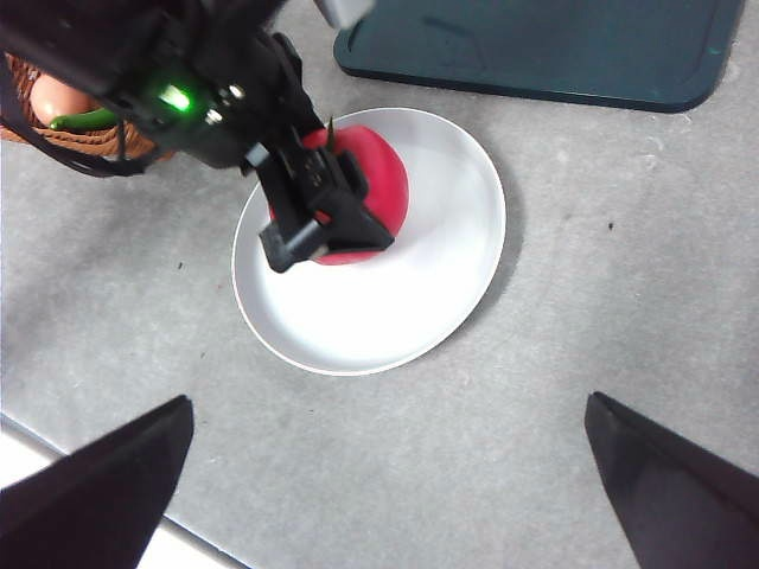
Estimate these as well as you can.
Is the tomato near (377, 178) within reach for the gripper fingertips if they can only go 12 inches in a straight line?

yes

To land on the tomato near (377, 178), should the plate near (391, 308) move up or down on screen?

up

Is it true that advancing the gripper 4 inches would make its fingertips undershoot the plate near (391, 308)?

yes

